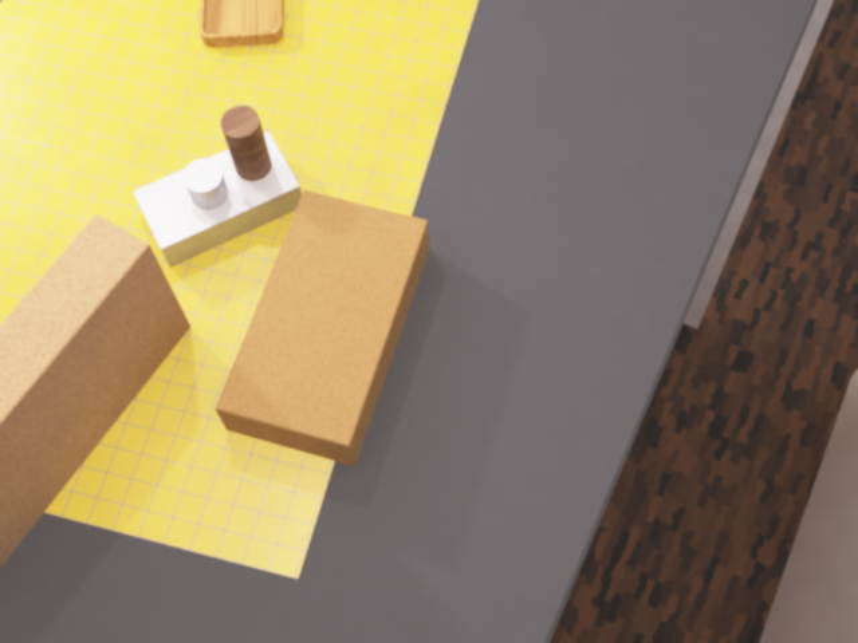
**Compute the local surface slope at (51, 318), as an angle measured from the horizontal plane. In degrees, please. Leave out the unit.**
0

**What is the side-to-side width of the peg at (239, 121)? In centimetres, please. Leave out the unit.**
2.2

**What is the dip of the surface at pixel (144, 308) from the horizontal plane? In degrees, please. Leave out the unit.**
90

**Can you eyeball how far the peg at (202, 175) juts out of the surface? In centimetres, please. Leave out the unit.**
2.0

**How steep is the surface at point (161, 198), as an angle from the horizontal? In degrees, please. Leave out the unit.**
0

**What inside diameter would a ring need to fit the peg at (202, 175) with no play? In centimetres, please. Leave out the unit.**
2.2

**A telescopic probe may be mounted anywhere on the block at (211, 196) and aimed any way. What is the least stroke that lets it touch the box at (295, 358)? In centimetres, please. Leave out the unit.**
1.0

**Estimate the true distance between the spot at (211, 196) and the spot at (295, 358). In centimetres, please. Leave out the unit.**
11.5

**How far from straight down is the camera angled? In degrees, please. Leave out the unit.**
25

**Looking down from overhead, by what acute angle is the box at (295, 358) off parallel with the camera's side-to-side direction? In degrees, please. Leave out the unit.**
73

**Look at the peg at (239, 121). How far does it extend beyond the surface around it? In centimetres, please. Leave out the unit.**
4.6

